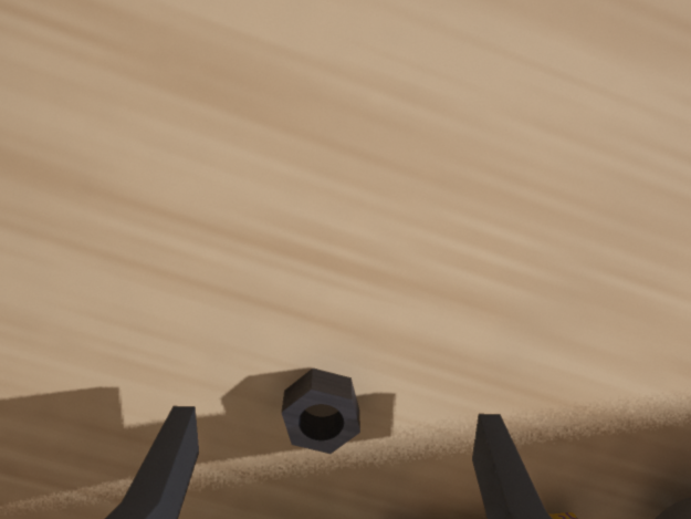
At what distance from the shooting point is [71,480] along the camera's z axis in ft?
0.509

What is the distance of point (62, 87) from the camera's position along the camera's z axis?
11.6 centimetres

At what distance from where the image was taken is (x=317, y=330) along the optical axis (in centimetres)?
13.8

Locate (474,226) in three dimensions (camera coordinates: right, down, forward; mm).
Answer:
(27, -7, 128)

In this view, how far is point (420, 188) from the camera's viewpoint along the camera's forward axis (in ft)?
0.408

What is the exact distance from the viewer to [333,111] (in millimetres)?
118

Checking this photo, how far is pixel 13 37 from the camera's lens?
0.367 feet

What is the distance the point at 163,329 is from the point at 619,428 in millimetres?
111

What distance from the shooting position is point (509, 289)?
0.440 feet

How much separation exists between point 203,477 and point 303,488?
2.5 cm

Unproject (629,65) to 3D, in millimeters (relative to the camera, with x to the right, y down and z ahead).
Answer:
(53, -36, 115)

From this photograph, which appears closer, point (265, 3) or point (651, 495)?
point (265, 3)

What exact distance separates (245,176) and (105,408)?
68 mm

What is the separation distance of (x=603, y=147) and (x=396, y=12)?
0.158 ft

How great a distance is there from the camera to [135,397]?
0.476 feet

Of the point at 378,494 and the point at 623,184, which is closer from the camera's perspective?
the point at 623,184

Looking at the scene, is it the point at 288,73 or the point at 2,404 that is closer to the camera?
the point at 288,73
